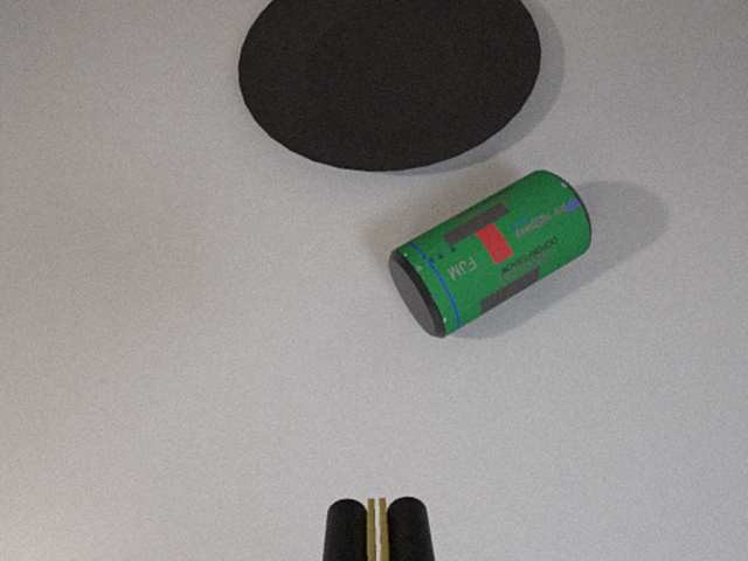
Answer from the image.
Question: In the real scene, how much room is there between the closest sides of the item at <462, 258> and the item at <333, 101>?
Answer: 5.3 cm

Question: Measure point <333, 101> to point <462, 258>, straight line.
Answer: 22.4 cm

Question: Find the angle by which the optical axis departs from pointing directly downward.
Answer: 26 degrees

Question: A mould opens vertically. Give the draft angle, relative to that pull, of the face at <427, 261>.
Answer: 85 degrees

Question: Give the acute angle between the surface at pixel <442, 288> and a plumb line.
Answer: 62 degrees

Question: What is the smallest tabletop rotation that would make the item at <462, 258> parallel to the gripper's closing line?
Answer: 29 degrees

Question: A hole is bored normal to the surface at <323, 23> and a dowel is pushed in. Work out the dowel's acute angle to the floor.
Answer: 73 degrees

